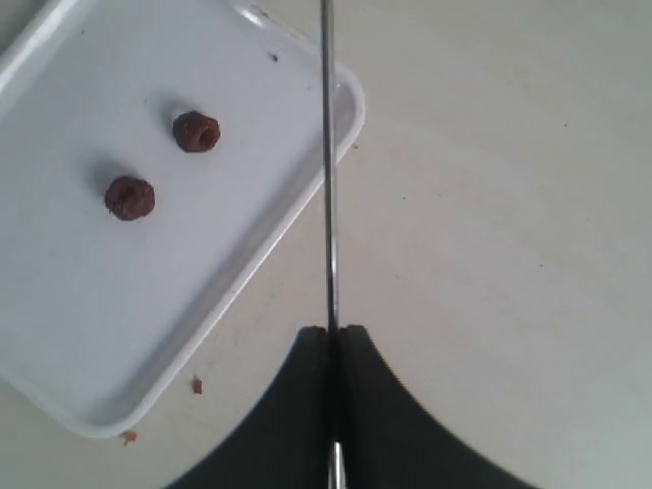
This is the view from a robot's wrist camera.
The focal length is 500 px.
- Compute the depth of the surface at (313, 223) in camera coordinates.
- 0.300 m
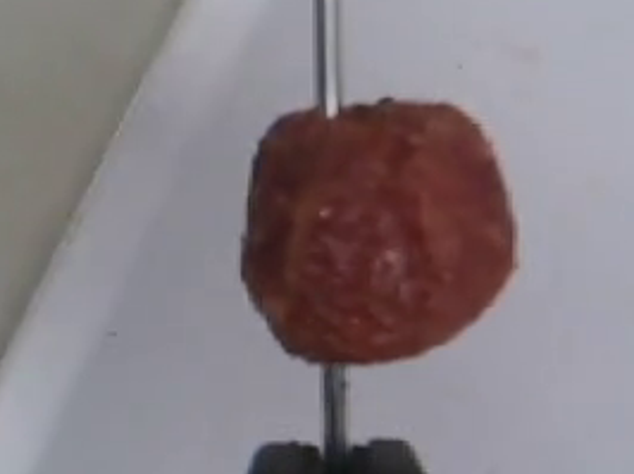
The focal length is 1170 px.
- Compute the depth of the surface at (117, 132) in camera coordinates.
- 0.310 m
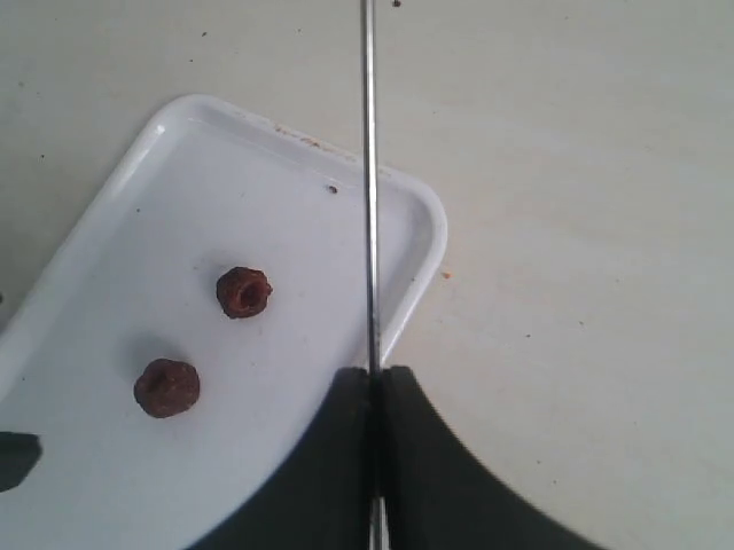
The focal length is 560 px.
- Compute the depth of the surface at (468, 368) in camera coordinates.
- 0.232 m
